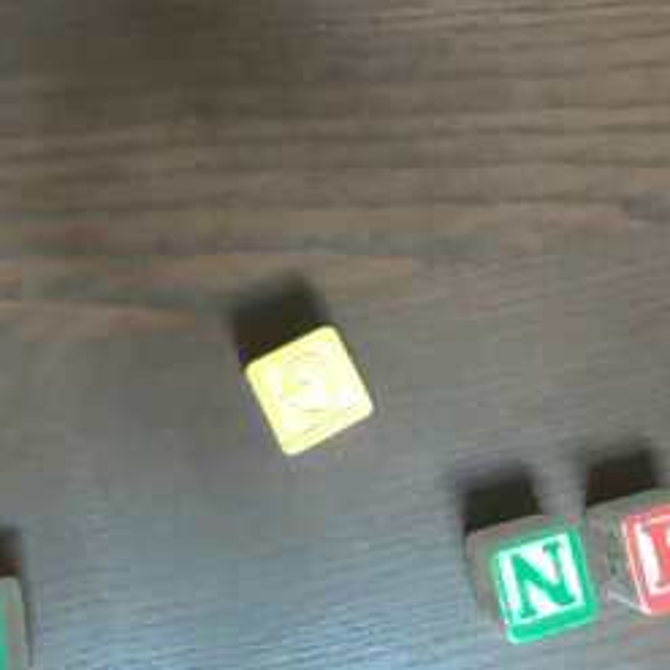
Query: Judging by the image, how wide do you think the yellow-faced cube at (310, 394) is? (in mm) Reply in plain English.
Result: The real width of the yellow-faced cube at (310, 394) is roughly 30mm.
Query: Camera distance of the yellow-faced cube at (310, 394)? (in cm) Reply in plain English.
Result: The distance from the camera to the yellow-faced cube at (310, 394) is 26.9cm.
